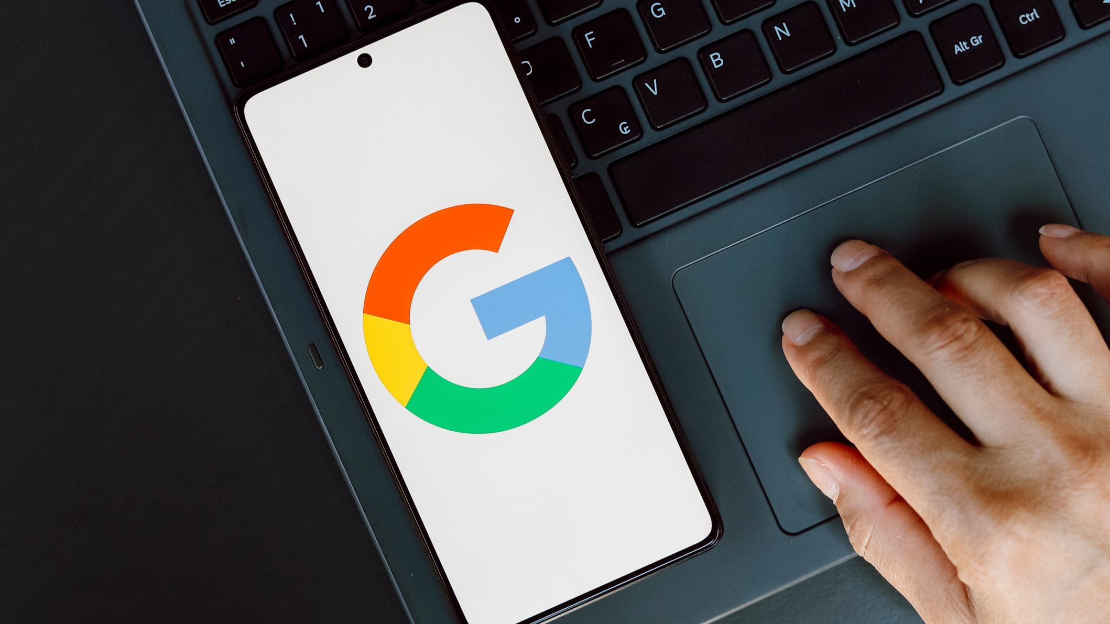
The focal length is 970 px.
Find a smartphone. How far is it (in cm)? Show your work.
Position in the image: (479, 321)
Edges: (356, 47), (597, 595)
Size in pixels = √((597 - 356)² + (595 - 47)²) = 599 px
Real size ≈ 16.3 cm
Distance = focal length × real size / size in pixels = 970 × 16.3 / 599 = 26.4 cm
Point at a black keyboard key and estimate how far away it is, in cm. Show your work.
Position in the image: (776, 128)
Edges: (620, 195), (932, 61)
Size in pixels = √((932 - 620)² + (195 - 61)²) = 340 px
Real size ≈ 9.2 cm
Distance = focal length × real size / size in pixels = 970 × 9.2 / 340 = 26.2 cm
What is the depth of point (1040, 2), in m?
0.263
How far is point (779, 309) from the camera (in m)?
0.266
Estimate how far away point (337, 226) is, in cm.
26.5
